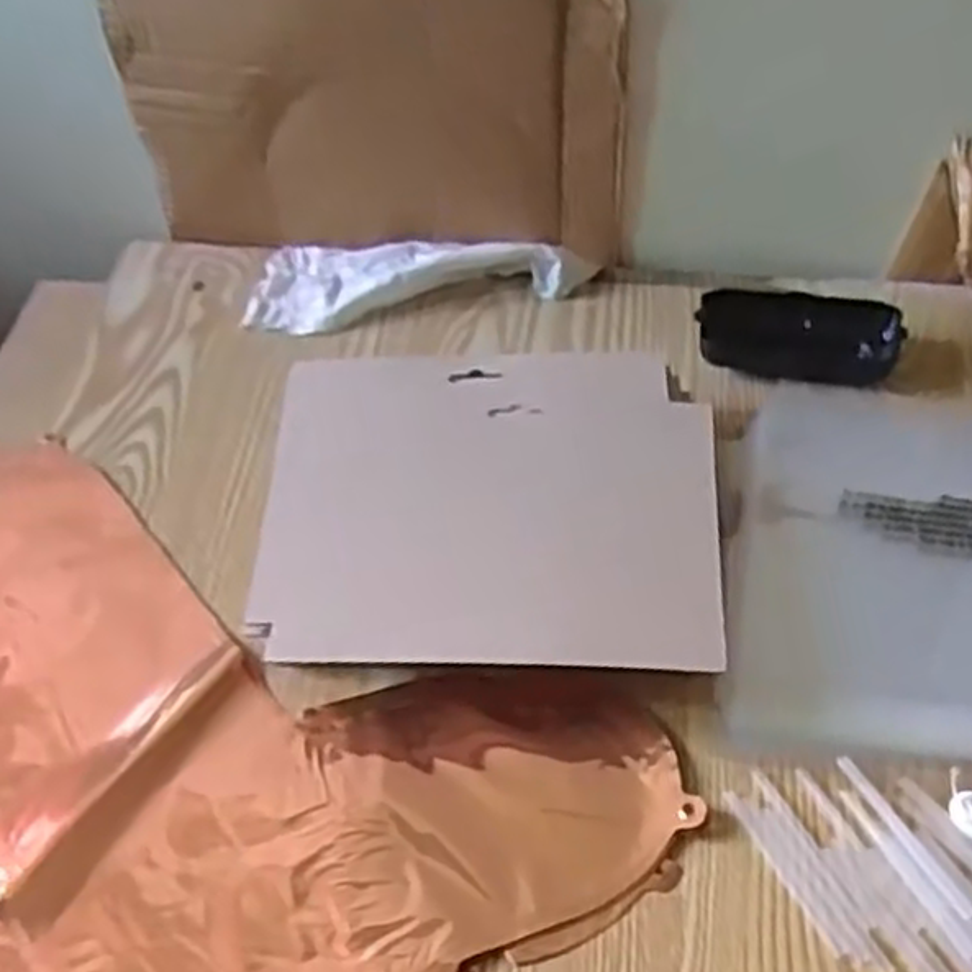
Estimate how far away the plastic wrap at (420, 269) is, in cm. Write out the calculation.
Edges: (255, 288), (597, 275)
True size ≈ 20.2 cm
Size in pixels = √((597 − 255)² + (288 − 275)²) = 342 px
Focal length ≈ 1100 px
Distance = focal length × true size ÷ size in pixels = 1100 × 20.2 ÷ 342 = 65.0 cm
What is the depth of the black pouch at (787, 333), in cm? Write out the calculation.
Edges: (696, 322), (906, 337)
True size ≈ 12.0 cm
Size in pixels = √((906 − 696)² + (337 − 322)²) = 211 px
Distance = focal length × true size ÷ size in pixels = 1100 × 12.0 ÷ 211 = 62.6 cm
